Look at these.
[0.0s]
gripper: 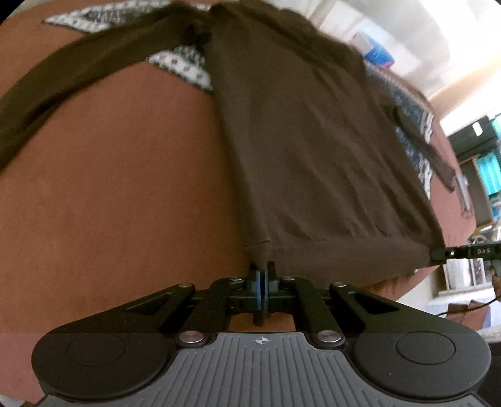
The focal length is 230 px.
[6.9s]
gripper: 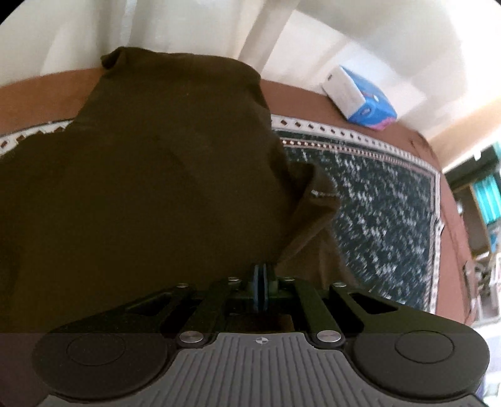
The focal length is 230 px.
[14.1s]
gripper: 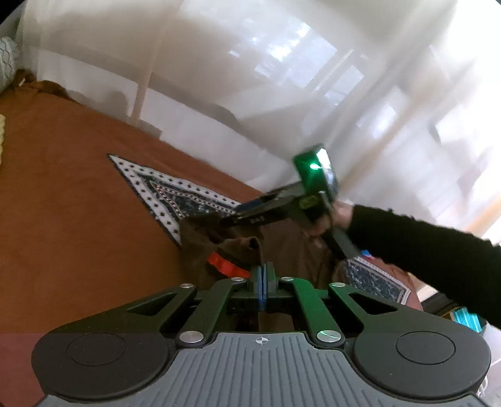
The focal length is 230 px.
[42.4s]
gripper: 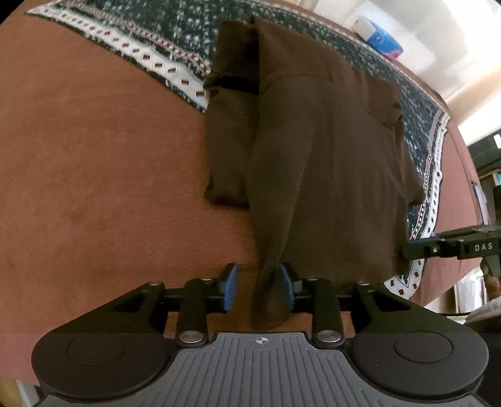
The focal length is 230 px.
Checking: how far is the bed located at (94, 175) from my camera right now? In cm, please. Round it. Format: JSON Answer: {"result_cm": 14}
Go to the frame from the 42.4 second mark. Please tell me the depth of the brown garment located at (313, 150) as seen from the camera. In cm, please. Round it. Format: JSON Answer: {"result_cm": 17}
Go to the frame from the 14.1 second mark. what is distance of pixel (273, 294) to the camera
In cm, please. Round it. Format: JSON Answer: {"result_cm": 9}
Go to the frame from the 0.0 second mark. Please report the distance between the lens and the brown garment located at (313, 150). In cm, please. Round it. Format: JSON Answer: {"result_cm": 27}
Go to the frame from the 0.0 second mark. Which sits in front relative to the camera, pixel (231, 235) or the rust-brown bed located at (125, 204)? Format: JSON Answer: {"result": "rust-brown bed located at (125, 204)"}
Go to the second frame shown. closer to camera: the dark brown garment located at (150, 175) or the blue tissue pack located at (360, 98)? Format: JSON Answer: {"result": "dark brown garment"}
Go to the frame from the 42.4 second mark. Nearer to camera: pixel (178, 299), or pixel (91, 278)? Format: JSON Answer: {"result": "pixel (178, 299)"}
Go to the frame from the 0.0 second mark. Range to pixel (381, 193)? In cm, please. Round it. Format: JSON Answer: {"result_cm": 30}
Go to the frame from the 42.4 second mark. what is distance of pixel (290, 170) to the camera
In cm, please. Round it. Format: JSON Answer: {"result_cm": 16}
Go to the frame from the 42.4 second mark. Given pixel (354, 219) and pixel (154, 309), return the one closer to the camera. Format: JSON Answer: {"result": "pixel (154, 309)"}
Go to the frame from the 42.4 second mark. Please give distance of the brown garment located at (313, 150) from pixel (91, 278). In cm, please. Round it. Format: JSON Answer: {"result_cm": 18}
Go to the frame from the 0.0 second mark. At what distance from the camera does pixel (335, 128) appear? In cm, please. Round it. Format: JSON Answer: {"result_cm": 30}
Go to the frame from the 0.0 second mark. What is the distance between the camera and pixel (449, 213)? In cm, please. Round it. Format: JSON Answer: {"result_cm": 46}
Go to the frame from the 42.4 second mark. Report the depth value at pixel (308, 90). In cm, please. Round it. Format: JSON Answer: {"result_cm": 17}
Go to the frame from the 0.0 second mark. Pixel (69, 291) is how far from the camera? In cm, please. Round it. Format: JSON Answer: {"result_cm": 12}
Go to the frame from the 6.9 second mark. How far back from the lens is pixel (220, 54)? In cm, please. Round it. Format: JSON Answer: {"result_cm": 25}
